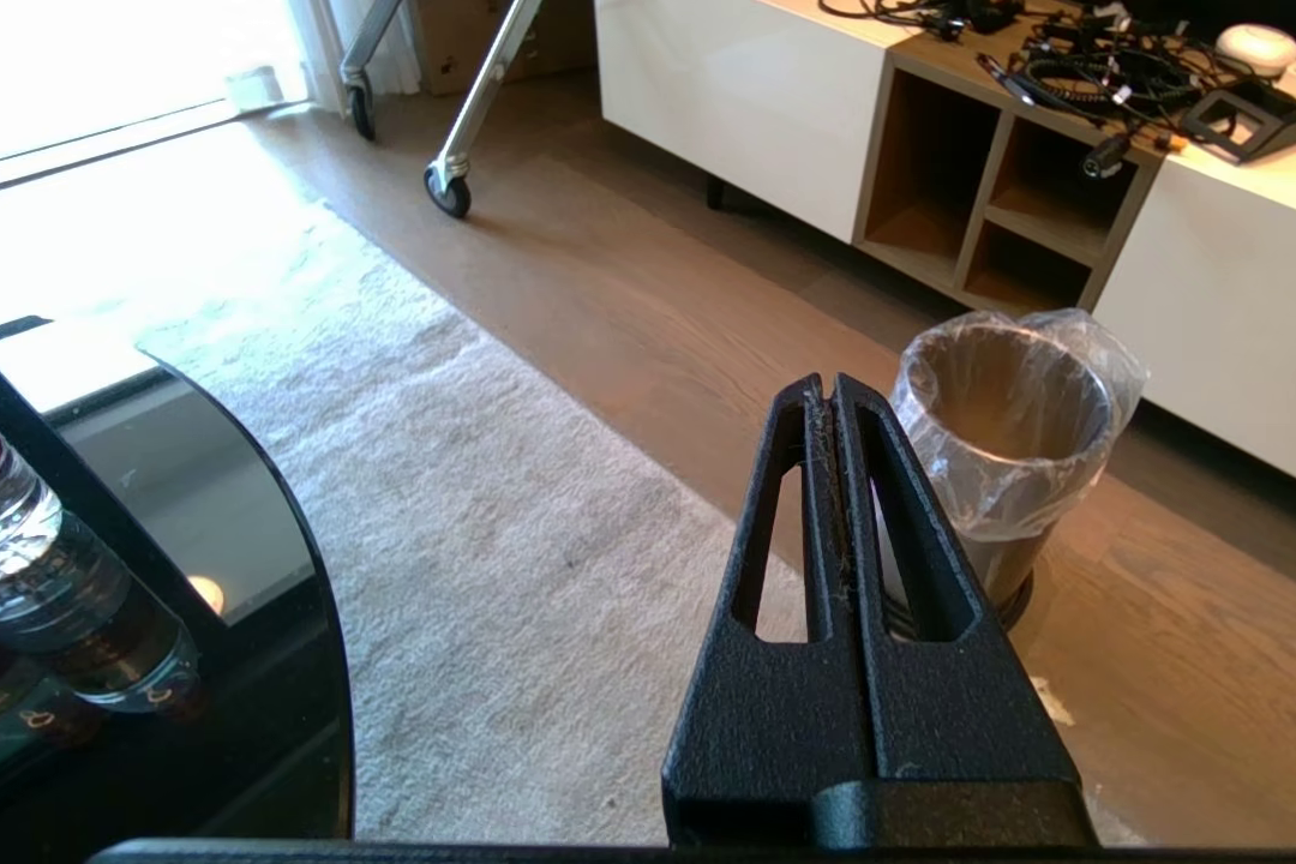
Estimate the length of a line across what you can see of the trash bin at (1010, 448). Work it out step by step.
True size ≈ 19.7 cm
Opposite edges: (895, 382), (1085, 492)
Size in pixels = √((1085 - 895)² + (492 - 382)²) = 220 px
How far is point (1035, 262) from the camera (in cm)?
120.3
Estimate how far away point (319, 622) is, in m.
0.398
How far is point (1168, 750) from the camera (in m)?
0.836
